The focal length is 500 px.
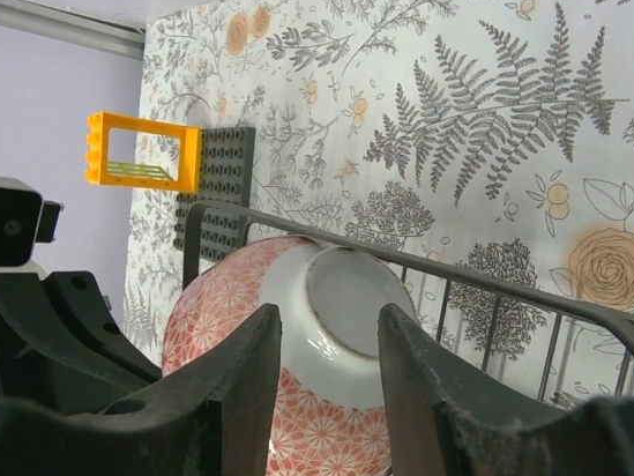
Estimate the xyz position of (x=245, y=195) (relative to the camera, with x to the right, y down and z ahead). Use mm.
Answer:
(-64, -37, 451)

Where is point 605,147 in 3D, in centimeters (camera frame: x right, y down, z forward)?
(13.3, -4.2, 22.5)

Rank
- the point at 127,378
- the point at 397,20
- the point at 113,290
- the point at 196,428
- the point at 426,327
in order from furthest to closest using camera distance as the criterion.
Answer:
the point at 113,290 → the point at 397,20 → the point at 426,327 → the point at 127,378 → the point at 196,428

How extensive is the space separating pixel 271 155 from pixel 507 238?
0.751 feet

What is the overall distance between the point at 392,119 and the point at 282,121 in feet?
0.399

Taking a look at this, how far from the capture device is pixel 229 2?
0.488m

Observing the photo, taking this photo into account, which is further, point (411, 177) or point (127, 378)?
point (411, 177)

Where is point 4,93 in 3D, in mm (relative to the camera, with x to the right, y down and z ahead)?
(-378, -175, 614)

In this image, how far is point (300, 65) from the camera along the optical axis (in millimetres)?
401

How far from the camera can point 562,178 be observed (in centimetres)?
23.9

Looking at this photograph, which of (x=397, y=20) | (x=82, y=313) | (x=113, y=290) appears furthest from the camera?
(x=113, y=290)

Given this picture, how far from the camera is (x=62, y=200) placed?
67.6cm

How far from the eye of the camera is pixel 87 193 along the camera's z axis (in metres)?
0.692

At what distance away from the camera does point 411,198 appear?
0.312 m

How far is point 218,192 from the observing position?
1.560ft

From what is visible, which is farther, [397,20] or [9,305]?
[397,20]

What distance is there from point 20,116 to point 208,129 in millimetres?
297

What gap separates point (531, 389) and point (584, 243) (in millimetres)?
79

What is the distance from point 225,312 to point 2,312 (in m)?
0.112

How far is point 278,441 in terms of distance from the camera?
0.159m

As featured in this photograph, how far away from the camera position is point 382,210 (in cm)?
33.0

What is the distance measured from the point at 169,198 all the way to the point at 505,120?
1.385ft

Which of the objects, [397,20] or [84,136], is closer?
[397,20]
